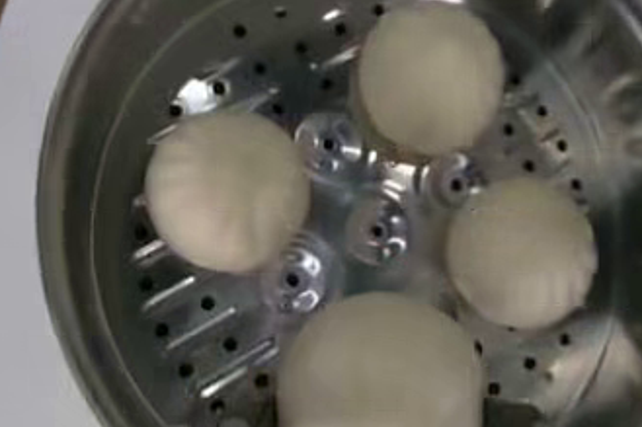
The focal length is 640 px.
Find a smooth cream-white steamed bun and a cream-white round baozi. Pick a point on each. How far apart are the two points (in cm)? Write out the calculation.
Smooth cream-white steamed bun: at (227, 176), depth: about 27.2 cm
Cream-white round baozi: at (521, 248), depth: about 29.9 cm
Difference across the image: about 13.6 cm
Depth difference = 29.9 - 27.2 = 2.7 cm
Distance = sqrt(difference across the image^2 + depth difference^2) = sqrt(13.6^2 + 2.7^2) = 13.9 cm
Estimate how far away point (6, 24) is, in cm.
45.3
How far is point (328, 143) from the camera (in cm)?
33.1
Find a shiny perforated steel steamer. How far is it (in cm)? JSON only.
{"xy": [231, 22], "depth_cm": 33.0}
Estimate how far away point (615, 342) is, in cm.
33.5
